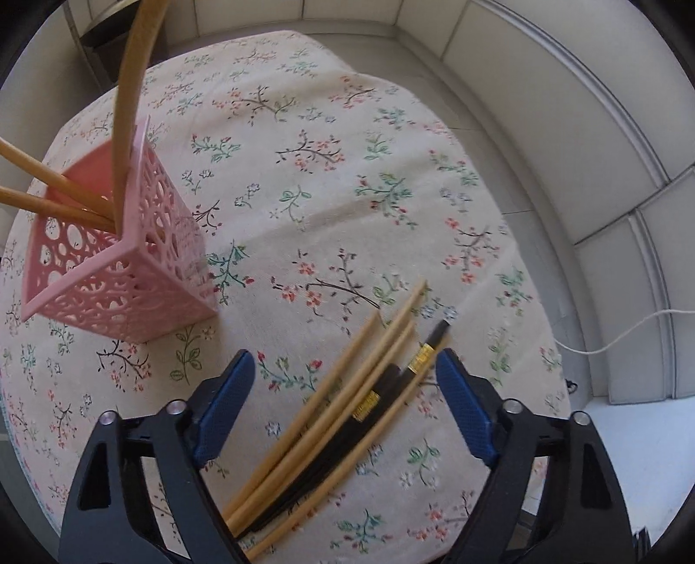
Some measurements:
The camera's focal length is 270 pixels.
Could you estimate how far the spot at pixel 134,190 is from the camera? (in inches) Leave out the unit. 2.6
Can you measure the spot at pixel 473,196 to the spot at pixel 336,265? (in inches) Leave out the unit. 5.6
Compute the depth of the spot at pixel 483,475 in camera coordinates. (in inches) Leave out the unit. 5.6
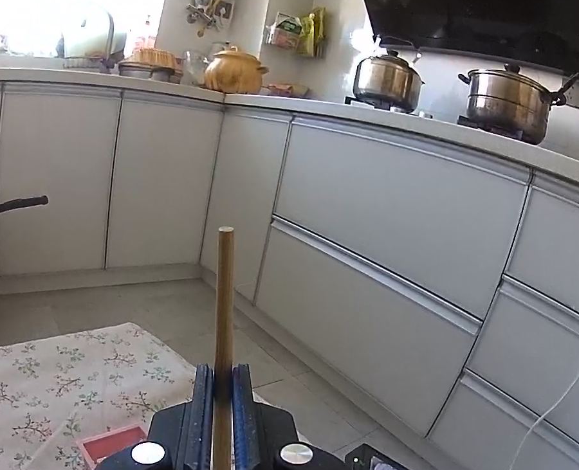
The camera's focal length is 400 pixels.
Could you estimate how far the spot at pixel 123,45 is from the camera? (in inches) Leave out the unit. 60.7
Can you measure the spot at pixel 422,108 to the spot at pixel 487,309? (in inches) Leave out the unit. 36.1
Compute the depth of the spot at pixel 487,309 in camera coordinates. (in inches) Leave out the unit. 29.6
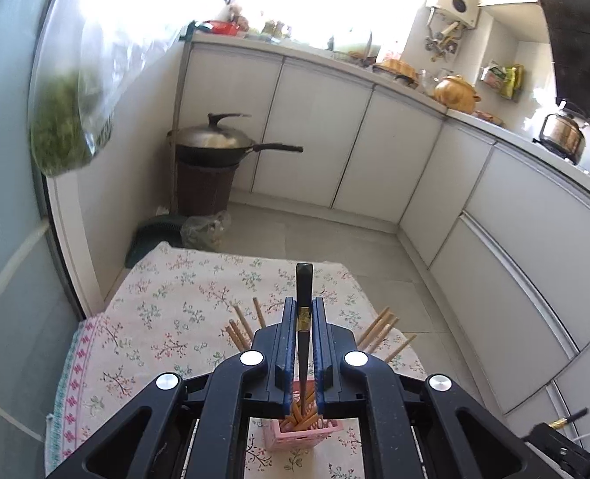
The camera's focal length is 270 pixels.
Could you estimate how far the spot at pixel 354,44 is from the camera? (in inches) Leave out the unit. 47.0
Can you measure the spot at pixel 367,289 to the spot at pixel 350,268? (in inches) Leave out the unit. 4.9
Compute the depth of the spot at pixel 367,289 in camera coordinates. (in inches) Leave out the unit. 41.5
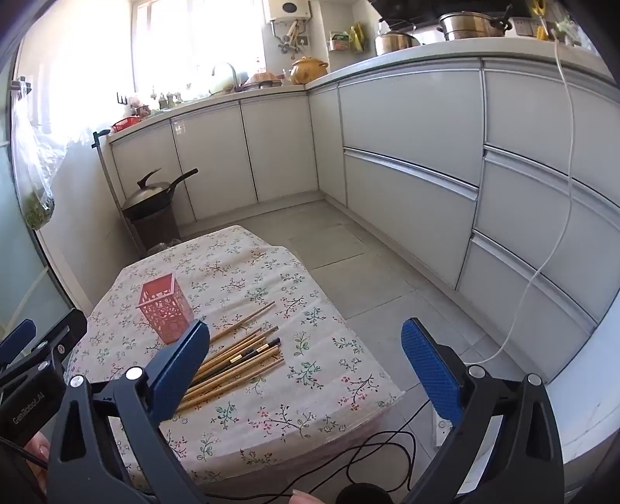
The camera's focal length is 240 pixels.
Could you estimate how far the spot at pixel 219,112 is from the camera? (in inches) Leave out the unit. 42.9
Can you measure the spot at pixel 219,112 to the spot at pixel 140,321? (in inches) Leave out the unit. 45.6
Compute the depth of the spot at pixel 242,76 in camera coordinates. (in inches) Leave out the unit. 53.6
